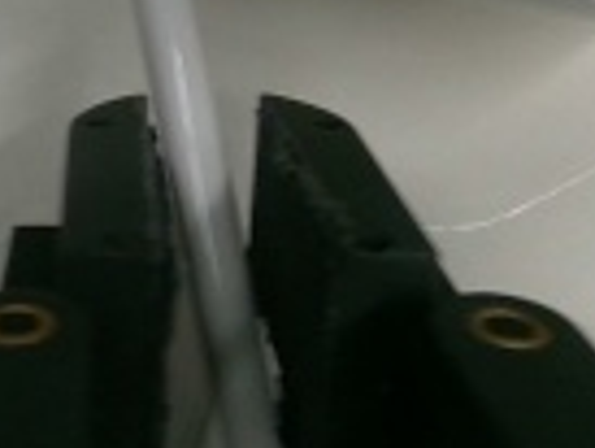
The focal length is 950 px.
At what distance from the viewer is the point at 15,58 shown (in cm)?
12.2

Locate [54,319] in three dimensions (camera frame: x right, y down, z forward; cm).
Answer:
(-1.8, 0.7, 6.7)

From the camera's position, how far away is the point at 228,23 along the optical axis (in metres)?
0.13

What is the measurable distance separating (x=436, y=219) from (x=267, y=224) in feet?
0.14

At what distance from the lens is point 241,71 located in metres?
0.13

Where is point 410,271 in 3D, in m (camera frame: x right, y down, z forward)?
(0.008, 0.003, 0.075)

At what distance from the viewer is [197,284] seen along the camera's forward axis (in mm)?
90

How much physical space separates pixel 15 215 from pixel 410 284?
0.06 meters

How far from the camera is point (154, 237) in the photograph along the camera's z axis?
0.08 meters

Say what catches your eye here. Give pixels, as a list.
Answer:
- spoon (188, 97)

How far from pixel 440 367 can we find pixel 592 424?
11 millimetres

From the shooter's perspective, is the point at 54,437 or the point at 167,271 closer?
the point at 54,437

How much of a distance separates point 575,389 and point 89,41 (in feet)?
0.28

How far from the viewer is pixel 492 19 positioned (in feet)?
0.44

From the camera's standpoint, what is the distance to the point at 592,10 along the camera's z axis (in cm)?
10.1

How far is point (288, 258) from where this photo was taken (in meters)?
0.08
